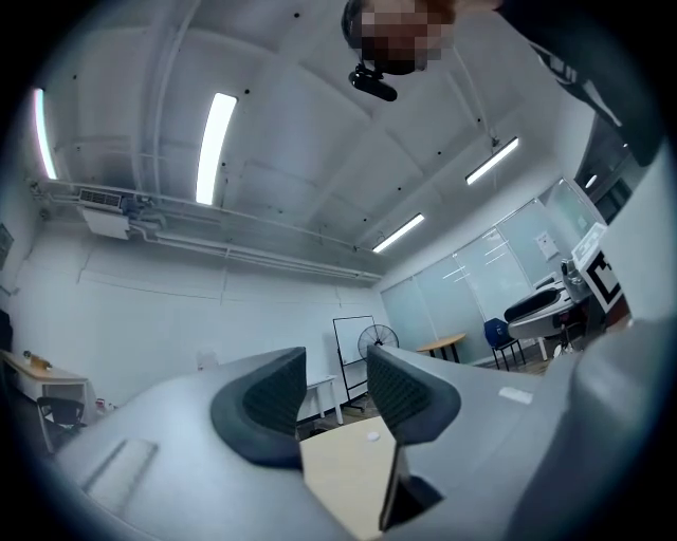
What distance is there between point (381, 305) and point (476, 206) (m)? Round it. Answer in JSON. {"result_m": 3.4}
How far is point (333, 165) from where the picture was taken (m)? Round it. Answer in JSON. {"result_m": 2.3}
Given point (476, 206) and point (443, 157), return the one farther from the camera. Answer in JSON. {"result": "point (476, 206)"}
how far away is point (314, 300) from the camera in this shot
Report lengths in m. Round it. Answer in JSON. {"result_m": 3.3}
